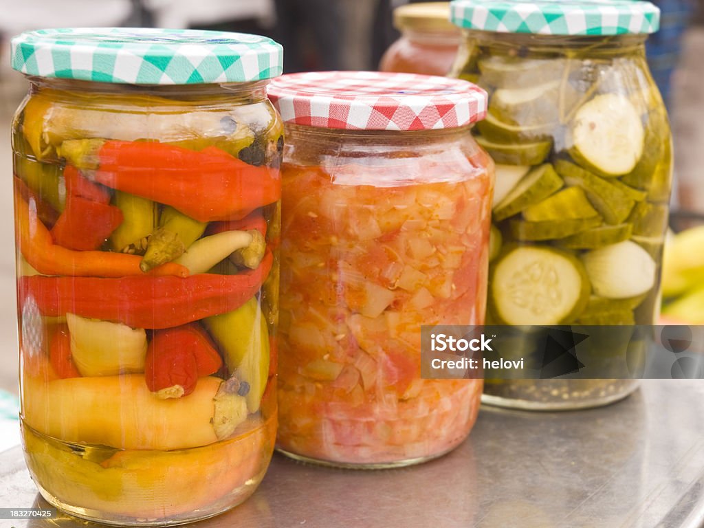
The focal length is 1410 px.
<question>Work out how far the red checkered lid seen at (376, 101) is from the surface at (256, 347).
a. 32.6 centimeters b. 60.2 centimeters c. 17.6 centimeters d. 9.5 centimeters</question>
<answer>d</answer>
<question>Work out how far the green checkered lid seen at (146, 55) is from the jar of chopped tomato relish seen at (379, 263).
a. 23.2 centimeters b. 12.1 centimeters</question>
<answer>b</answer>
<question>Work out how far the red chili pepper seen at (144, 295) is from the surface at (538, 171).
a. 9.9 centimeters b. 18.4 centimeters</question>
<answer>b</answer>
